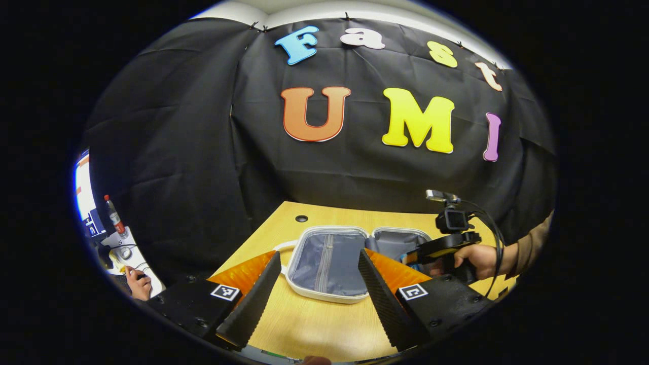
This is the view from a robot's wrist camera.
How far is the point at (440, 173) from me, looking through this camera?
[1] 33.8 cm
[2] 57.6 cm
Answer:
2
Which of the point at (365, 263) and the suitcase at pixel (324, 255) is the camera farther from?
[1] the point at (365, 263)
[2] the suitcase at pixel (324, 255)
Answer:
2
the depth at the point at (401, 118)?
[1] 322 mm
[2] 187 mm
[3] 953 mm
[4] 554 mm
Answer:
4
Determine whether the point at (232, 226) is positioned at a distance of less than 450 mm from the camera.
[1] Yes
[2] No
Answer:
2
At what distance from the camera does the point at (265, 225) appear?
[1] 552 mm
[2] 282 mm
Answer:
1
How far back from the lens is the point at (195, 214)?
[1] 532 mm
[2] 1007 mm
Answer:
1
